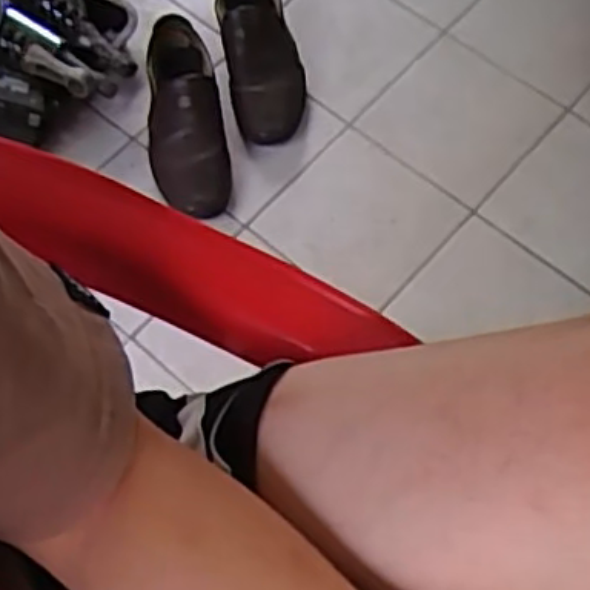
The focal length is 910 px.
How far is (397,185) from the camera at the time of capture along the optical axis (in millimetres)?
1161

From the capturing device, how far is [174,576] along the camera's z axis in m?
0.33

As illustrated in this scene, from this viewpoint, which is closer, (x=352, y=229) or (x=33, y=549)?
(x=33, y=549)

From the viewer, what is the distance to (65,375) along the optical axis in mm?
332

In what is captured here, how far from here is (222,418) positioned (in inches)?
16.27

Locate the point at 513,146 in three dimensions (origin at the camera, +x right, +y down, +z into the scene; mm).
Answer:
(277, -187, 1170)

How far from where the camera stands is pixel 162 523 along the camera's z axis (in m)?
0.34

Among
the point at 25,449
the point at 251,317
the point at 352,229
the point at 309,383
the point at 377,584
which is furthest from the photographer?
the point at 352,229

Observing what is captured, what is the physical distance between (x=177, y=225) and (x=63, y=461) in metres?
0.17

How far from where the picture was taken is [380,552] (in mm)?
351

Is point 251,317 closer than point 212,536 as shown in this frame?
No

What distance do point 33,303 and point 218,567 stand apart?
11.9cm

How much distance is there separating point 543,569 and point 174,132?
883 millimetres

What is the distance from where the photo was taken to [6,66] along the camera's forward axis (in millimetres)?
1114

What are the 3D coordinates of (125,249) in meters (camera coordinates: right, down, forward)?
(-0.086, -0.023, 0.462)

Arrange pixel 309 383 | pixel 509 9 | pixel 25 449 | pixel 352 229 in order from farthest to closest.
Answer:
pixel 509 9
pixel 352 229
pixel 309 383
pixel 25 449

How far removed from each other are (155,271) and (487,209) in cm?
76.3

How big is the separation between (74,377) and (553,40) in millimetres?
1070

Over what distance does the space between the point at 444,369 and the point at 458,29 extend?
3.204ft

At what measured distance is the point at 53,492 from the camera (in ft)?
1.06

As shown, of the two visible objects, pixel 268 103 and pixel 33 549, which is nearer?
pixel 33 549

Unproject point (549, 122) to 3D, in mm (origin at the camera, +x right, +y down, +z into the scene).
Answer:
(325, -220, 1185)

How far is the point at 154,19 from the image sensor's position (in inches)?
48.79
